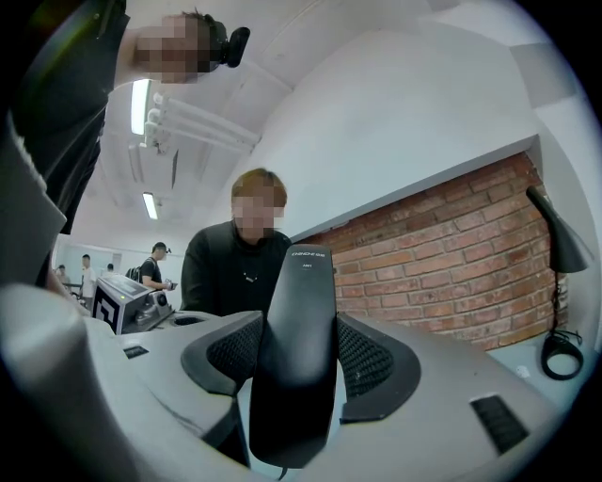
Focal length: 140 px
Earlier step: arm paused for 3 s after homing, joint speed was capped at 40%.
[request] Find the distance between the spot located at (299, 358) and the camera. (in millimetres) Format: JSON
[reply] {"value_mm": 77}
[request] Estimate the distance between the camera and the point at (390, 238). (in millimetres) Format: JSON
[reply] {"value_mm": 564}
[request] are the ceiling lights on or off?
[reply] The ceiling lights are on.
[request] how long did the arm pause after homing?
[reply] It paused for 3 s.
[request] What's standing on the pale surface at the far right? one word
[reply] Lamp
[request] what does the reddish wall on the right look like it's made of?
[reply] It looks like it's made of brick.
